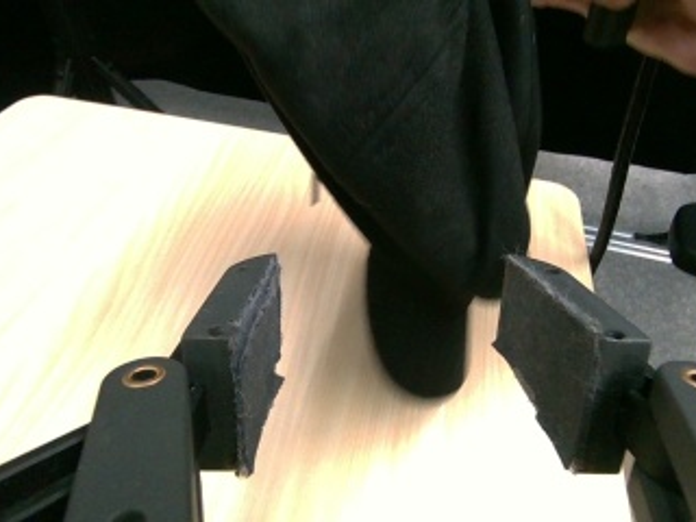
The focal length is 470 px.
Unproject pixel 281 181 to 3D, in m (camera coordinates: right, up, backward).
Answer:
(-0.062, 0.075, -0.446)

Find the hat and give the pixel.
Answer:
[412, 131]

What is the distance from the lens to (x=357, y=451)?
0.274 meters

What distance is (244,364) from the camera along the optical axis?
7.5cm

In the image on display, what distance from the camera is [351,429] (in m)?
0.283

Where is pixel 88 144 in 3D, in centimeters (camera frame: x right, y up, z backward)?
(-26.0, 11.7, -47.2)

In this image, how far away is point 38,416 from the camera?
279mm

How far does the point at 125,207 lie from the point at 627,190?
1.695 metres

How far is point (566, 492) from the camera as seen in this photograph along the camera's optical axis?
26.4cm

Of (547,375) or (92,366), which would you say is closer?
(547,375)

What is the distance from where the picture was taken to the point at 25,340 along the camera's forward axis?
12.33 inches

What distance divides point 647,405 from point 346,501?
0.727ft

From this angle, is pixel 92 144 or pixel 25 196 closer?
pixel 25 196

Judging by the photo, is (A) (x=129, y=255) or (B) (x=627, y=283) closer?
(A) (x=129, y=255)

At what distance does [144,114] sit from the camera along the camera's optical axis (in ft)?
1.690

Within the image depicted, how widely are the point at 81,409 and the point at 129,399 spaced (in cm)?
26.8

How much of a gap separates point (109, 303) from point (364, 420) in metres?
0.199

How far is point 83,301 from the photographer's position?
338mm
